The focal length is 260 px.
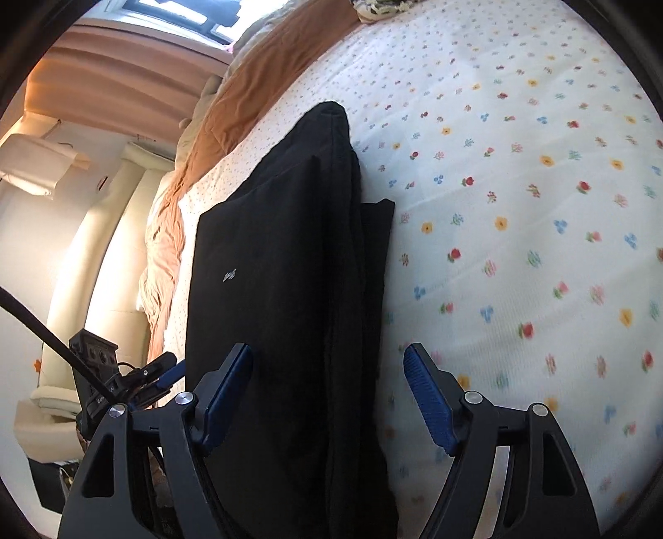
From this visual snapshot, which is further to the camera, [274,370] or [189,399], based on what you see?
[274,370]

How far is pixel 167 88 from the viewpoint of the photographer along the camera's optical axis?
3.421 feet

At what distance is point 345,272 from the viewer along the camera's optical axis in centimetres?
12.7

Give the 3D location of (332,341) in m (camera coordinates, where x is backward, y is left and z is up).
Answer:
(-0.115, -0.001, -0.028)

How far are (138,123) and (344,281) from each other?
77.59 inches

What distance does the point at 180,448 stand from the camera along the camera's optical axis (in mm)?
45

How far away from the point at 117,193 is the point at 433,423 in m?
1.957

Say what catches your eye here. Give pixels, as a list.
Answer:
- cream chair [83, 290]

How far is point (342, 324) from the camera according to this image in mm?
118

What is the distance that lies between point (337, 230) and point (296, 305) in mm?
46

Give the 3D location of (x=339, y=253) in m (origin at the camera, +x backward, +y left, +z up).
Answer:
(-0.131, -0.005, 0.013)

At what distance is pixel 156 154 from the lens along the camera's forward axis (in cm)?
138.2

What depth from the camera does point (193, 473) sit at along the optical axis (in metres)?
0.039

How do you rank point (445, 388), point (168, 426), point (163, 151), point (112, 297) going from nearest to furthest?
point (168, 426) → point (445, 388) → point (112, 297) → point (163, 151)

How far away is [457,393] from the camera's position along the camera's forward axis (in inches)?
2.84

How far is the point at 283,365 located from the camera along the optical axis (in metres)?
0.112

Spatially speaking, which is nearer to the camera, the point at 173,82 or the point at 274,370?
the point at 274,370

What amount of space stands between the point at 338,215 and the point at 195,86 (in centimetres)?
167.5
